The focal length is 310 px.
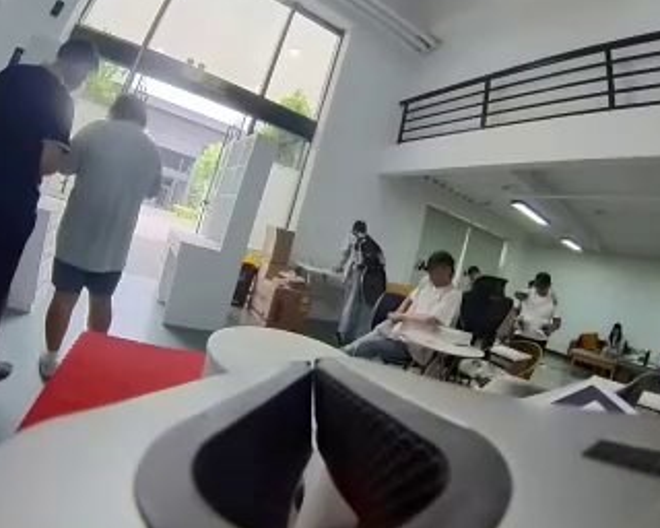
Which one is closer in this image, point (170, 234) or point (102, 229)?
point (102, 229)

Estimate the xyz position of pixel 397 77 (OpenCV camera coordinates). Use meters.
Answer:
(1.018, -2.657, 3.948)

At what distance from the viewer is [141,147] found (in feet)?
4.153

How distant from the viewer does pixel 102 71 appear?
2.388m

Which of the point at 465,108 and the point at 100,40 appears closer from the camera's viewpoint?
the point at 100,40

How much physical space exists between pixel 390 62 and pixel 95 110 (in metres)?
3.886

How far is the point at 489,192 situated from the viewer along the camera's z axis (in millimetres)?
4199

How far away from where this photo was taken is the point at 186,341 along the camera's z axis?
2043mm

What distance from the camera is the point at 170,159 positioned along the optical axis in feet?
10.016

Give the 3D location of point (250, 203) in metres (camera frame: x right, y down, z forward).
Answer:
(-0.639, -0.484, 2.414)

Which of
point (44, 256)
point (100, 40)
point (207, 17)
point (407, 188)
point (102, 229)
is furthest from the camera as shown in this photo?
point (407, 188)

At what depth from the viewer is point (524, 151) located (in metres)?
2.516

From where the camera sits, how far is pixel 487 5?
299.5 centimetres

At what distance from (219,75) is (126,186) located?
2.507 meters

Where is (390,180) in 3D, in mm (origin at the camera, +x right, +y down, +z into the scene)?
(867, -1154, 4220)

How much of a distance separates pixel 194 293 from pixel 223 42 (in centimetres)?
289.9

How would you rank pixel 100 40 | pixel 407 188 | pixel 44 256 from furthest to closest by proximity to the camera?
1. pixel 407 188
2. pixel 100 40
3. pixel 44 256

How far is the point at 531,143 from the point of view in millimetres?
2464

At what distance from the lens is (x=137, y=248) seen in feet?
9.999

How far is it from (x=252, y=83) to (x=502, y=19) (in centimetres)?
320.7

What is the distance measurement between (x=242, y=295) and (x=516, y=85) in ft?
12.360

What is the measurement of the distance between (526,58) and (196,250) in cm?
379.6

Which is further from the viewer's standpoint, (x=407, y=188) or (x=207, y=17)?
(x=407, y=188)
